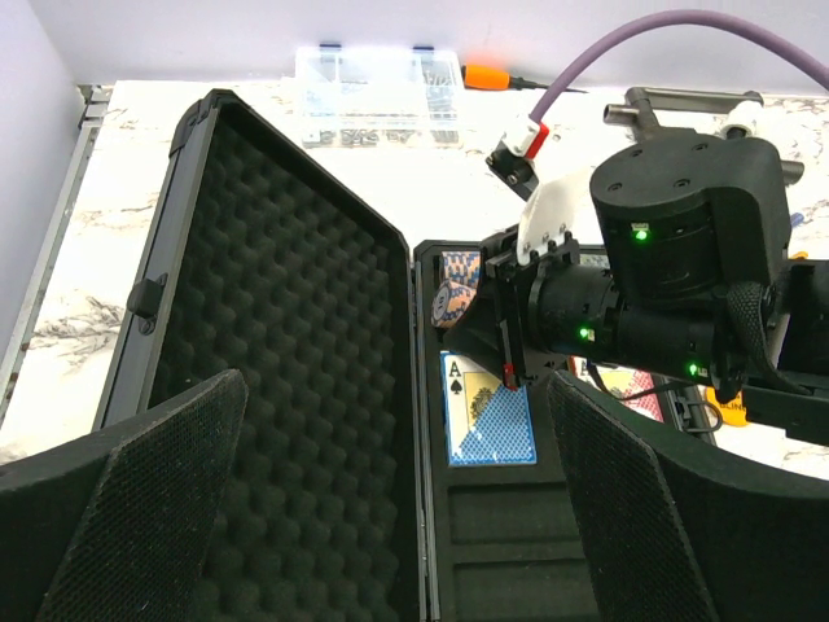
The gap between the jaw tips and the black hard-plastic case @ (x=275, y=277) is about 0.22 meters.
